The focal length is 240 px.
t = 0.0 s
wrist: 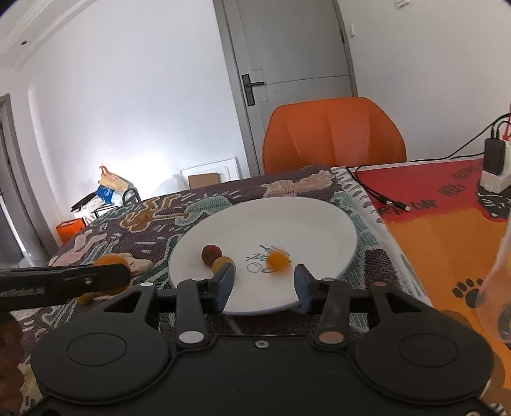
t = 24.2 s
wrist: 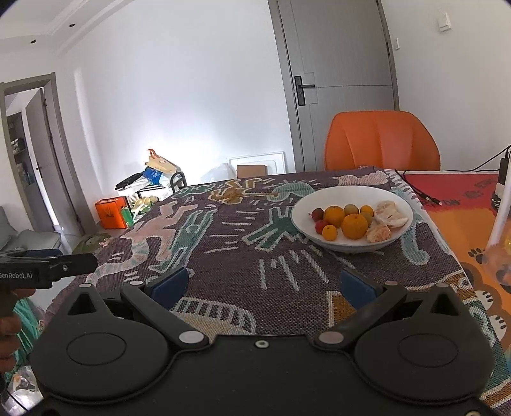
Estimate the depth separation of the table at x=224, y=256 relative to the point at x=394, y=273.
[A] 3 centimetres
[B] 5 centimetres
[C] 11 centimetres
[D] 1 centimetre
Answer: [C]
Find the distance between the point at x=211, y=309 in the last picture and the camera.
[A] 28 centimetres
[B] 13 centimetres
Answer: [A]
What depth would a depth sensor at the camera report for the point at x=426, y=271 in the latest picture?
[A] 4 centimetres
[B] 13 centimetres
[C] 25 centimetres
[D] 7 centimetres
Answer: [C]
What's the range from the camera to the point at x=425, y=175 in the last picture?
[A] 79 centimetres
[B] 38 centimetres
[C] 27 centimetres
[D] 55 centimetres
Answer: [D]
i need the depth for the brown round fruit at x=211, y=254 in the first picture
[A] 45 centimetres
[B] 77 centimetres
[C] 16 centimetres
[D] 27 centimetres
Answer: [D]
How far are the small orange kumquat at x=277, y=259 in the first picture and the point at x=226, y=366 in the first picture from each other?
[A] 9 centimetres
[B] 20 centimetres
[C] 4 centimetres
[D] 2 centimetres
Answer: [B]
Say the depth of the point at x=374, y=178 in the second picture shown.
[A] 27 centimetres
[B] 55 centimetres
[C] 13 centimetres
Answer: [B]
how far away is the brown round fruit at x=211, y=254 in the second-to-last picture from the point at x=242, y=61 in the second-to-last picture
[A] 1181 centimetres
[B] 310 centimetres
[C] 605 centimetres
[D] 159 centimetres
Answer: [D]
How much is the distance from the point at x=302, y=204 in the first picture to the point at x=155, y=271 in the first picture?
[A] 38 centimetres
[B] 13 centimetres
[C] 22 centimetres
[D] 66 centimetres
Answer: [C]
